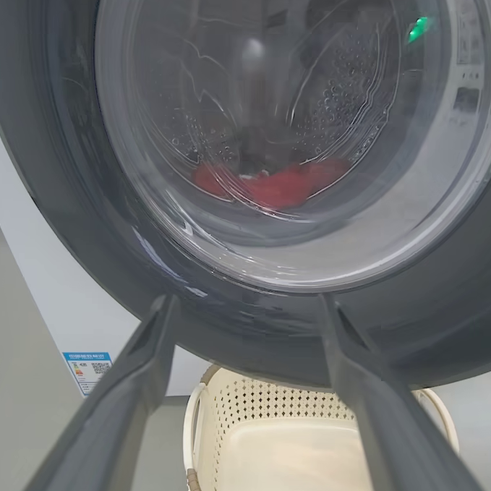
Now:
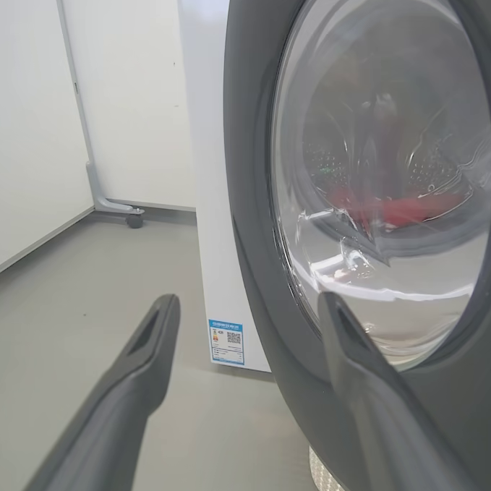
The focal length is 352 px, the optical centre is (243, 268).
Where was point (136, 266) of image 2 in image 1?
out of view
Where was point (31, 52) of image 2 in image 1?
out of view
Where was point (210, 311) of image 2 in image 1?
[61, 343]
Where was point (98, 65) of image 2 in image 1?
out of view
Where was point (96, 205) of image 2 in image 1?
out of view
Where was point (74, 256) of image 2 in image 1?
out of view
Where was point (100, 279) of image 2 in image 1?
out of view
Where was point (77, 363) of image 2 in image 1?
out of view
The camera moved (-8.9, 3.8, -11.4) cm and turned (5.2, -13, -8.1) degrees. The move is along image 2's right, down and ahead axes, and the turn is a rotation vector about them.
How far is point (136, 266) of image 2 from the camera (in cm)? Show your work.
In image 1: out of view, so can't triangulate
Depth ~ 104.3 cm
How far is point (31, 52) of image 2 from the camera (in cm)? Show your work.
In image 1: out of view, so can't triangulate
Depth ~ 91.6 cm
